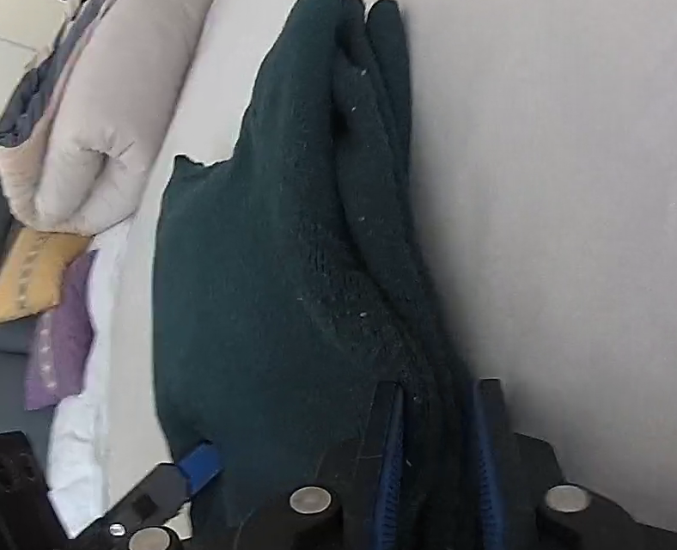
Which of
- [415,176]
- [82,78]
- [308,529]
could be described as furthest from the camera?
[82,78]

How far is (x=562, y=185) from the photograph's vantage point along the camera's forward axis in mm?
142

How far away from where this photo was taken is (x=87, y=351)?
1249 mm

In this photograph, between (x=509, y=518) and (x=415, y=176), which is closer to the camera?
(x=509, y=518)

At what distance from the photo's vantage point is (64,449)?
1.130 meters

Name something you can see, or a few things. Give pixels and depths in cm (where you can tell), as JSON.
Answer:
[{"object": "garment", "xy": [281, 265]}, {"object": "folded pale duvet", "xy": [106, 103], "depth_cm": 105.3}]

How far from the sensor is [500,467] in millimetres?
88

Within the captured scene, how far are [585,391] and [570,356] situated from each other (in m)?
0.011

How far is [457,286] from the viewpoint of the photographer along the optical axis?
0.171 m

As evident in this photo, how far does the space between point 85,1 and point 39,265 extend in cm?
74.9

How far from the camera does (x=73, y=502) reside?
102.5 centimetres

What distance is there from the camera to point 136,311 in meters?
0.848

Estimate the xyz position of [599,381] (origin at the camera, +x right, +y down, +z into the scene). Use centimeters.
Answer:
(6.3, 2.7, 11.7)

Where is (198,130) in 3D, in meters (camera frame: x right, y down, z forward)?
(-0.193, -0.190, 0.681)

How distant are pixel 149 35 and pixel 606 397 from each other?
1301 millimetres

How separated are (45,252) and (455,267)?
5.080ft

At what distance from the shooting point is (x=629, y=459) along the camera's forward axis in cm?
10.4

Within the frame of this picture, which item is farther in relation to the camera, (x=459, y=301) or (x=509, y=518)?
(x=459, y=301)
